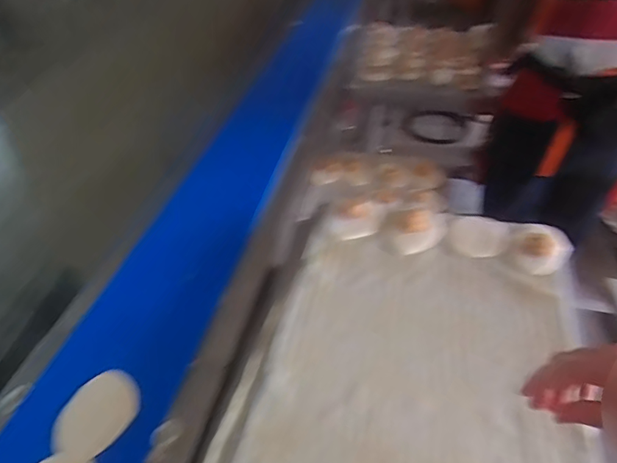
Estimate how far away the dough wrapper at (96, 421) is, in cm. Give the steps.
Opposite edges: (124, 371), (42, 462)
Real span ≈ 16.7 cm
Apparent span = √((124 − 42)² + (462 − 371)²) = 122 px
Focal length ≈ 460 px
Depth = focal length × real span / apparent span = 460 × 16.7 / 122 = 63.0 cm
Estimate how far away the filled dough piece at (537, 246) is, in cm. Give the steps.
Opposite edges: (509, 249), (573, 249)
Real span ≈ 10.3 cm
Apparent span = 573 − 509 = 64 px
Depth = focal length × real span / apparent span = 460 × 10.3 / 64 = 74.0 cm
